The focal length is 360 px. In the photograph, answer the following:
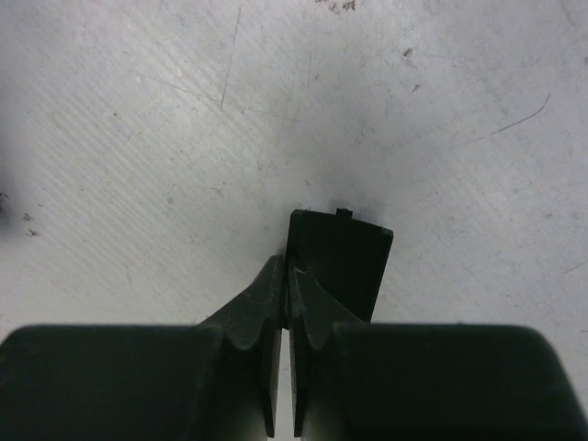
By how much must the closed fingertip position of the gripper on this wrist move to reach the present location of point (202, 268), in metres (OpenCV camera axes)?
(-0.036, 0.003, 0.007)

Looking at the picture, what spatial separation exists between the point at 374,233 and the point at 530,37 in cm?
8.0

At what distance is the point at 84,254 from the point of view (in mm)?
157

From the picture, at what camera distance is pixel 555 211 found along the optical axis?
13.4 centimetres

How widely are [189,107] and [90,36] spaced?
0.038 meters

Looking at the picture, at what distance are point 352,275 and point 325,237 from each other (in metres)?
0.019

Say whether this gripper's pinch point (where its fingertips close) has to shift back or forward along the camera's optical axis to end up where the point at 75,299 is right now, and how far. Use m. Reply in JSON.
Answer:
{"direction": "forward", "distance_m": 0.019}

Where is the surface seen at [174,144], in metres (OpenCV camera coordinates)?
(-0.043, -0.027, 0.133)

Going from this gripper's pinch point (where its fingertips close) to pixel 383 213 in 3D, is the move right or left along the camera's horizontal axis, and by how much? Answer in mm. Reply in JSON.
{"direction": "right", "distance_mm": 38}

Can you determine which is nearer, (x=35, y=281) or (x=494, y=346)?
(x=494, y=346)

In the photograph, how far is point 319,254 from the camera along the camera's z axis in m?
0.141

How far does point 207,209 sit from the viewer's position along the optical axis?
14.3 cm

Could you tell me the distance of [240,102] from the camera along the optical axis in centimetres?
12.4

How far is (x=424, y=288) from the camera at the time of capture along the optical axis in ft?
0.502

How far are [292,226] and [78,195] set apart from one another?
87 millimetres

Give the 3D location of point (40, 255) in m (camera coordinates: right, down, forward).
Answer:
(-0.111, 0.016, 0.159)

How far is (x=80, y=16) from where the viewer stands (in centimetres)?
11.6

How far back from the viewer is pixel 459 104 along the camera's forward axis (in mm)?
120

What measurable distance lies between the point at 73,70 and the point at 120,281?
8.8cm

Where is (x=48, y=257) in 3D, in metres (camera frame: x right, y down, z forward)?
(-0.108, 0.017, 0.159)

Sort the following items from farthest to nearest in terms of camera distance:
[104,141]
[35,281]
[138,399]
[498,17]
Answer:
[35,281] → [104,141] → [498,17] → [138,399]

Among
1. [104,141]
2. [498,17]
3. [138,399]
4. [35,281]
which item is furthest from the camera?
[35,281]

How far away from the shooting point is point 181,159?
0.135m

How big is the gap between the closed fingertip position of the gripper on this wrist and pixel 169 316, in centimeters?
6.4

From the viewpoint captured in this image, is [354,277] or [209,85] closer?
[209,85]

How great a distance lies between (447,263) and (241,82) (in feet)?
0.348

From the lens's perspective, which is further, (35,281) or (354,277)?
(35,281)
